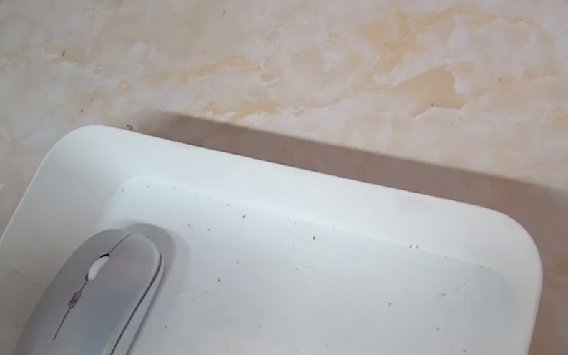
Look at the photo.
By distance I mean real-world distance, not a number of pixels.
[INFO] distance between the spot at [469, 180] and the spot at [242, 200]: 5.0 in
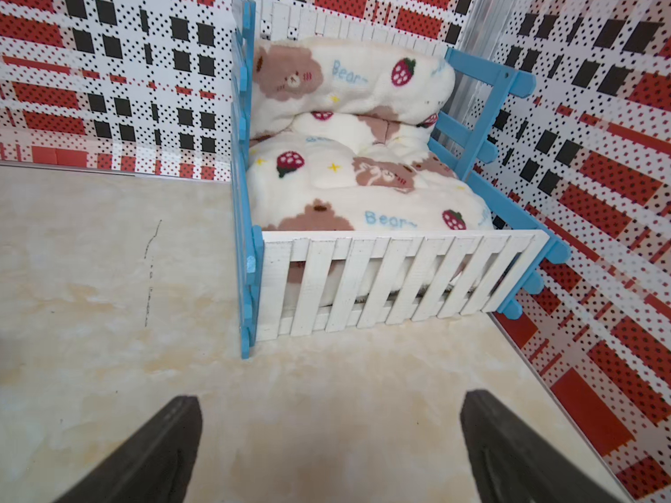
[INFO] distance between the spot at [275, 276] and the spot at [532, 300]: 12.7 in
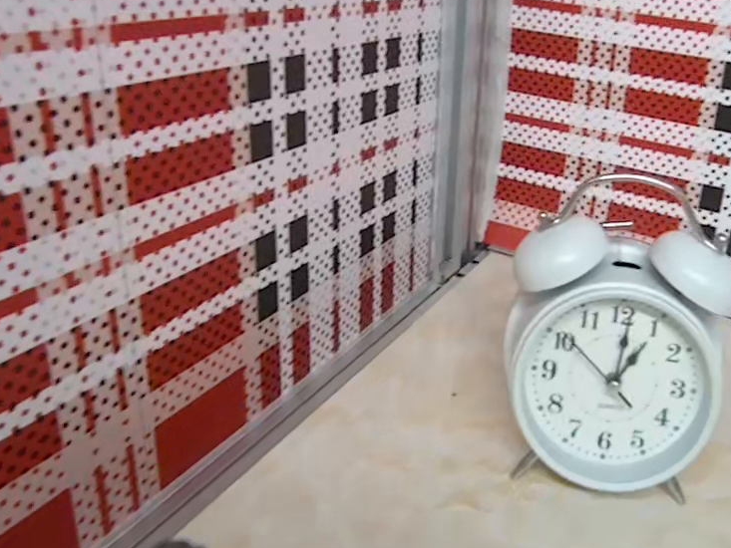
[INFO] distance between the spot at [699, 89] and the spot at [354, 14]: 11.2 in
